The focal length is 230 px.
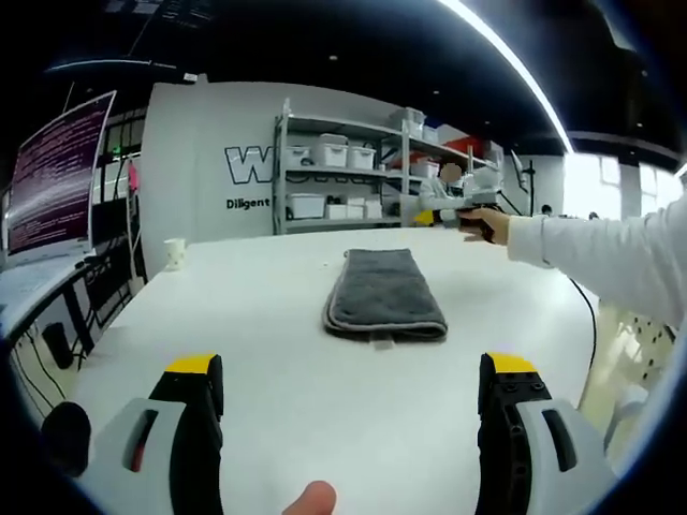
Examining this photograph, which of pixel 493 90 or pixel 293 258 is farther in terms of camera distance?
pixel 493 90

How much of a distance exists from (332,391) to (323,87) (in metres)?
3.414

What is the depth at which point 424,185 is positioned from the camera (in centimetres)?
168.1

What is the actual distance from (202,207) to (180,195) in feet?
1.019

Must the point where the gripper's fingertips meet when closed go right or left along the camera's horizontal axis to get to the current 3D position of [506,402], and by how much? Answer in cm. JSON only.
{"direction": "right", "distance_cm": 6.2}

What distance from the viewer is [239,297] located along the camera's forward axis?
0.387m

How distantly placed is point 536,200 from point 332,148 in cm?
557.2

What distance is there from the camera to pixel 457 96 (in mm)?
2544

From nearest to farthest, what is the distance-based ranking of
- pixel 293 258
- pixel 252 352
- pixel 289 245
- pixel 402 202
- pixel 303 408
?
pixel 303 408 → pixel 252 352 → pixel 293 258 → pixel 289 245 → pixel 402 202

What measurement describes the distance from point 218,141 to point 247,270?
7.937ft

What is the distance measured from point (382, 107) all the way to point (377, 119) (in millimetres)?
281

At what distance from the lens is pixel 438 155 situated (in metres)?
3.323

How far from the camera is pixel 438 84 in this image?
2310 millimetres

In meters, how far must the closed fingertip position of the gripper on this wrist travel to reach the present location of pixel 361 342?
0.159

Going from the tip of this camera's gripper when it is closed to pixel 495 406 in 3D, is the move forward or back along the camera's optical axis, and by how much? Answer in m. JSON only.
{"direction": "back", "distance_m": 0.065}

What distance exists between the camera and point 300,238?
101.9 centimetres

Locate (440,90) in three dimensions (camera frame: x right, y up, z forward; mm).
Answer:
(1366, 2452, 2470)

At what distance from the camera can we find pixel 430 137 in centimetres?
283.9

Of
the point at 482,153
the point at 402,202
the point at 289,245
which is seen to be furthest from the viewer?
the point at 482,153

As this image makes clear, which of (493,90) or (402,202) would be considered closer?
(402,202)

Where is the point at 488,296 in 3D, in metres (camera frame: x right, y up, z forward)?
(0.284, -0.079, 0.390)

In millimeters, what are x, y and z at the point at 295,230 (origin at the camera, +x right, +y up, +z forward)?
(-626, 331, 2687)

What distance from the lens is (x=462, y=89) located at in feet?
7.626

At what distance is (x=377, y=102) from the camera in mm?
2940

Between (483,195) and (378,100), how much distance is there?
3.488 m

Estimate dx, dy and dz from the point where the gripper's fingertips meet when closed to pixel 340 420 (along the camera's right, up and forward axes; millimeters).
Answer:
(-3, -86, 31)
